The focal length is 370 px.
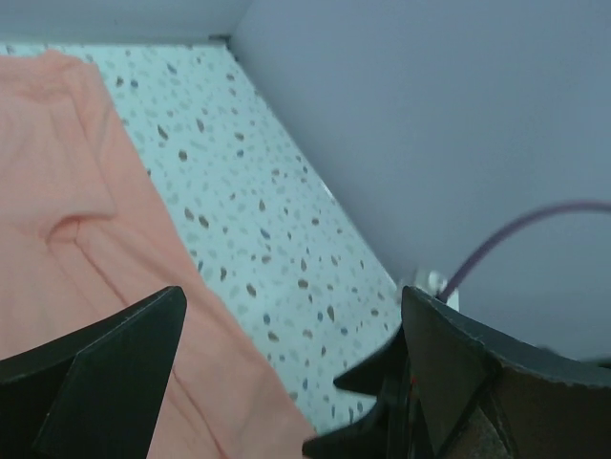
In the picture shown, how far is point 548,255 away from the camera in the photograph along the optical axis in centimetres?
61.4

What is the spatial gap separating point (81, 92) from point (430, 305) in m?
0.552

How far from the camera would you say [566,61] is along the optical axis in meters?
0.508

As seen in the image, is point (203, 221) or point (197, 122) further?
point (197, 122)

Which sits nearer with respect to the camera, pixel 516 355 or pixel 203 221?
pixel 516 355

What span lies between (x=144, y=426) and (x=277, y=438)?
0.394 meters

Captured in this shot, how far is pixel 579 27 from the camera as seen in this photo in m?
0.488

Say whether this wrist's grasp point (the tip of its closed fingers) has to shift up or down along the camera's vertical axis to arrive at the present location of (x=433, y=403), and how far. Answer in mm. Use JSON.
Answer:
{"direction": "down", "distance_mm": 26}

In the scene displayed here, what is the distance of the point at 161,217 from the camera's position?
48.7 cm

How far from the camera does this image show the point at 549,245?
0.608 meters

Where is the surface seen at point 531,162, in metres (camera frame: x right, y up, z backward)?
(0.344, 0.110, -0.577)

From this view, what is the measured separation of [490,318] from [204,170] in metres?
0.590

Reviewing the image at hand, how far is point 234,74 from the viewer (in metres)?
0.722

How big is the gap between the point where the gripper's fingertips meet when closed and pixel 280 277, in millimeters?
426

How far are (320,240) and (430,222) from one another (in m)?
0.215

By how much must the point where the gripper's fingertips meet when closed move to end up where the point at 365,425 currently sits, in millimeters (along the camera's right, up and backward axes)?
(48, -119, -128)

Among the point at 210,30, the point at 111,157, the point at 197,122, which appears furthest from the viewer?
the point at 210,30

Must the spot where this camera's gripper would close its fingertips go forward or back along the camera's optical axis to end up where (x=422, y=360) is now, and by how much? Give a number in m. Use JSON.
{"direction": "back", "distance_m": 0.027}

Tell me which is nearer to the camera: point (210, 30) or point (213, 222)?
point (213, 222)

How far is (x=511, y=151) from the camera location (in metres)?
0.587

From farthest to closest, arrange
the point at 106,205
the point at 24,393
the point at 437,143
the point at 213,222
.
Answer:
1. the point at 437,143
2. the point at 213,222
3. the point at 106,205
4. the point at 24,393

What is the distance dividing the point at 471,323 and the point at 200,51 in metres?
0.735

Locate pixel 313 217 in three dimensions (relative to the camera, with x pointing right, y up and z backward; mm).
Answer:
(4, 27, -681)

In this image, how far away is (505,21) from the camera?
1.729ft

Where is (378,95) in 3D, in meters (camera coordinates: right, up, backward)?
(0.120, 0.246, -0.666)

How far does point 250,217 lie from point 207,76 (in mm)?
285

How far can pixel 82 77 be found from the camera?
19.81 inches
